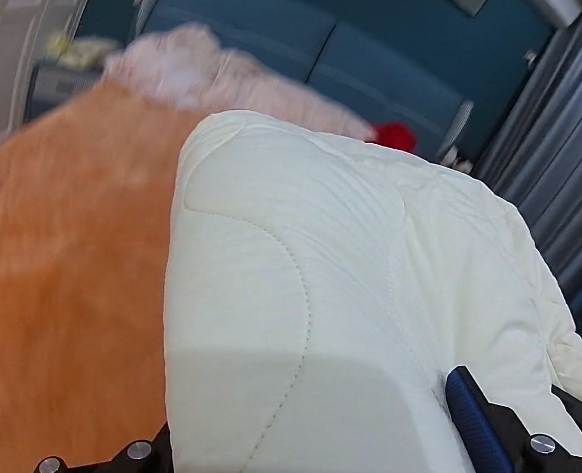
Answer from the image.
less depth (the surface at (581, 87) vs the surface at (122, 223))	the surface at (122, 223)
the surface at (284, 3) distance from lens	1.45 metres
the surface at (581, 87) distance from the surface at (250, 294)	2.33 metres
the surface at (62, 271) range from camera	0.42 metres
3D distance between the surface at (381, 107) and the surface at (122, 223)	1.59 metres
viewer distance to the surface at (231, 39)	1.49 metres
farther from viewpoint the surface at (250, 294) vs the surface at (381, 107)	the surface at (381, 107)
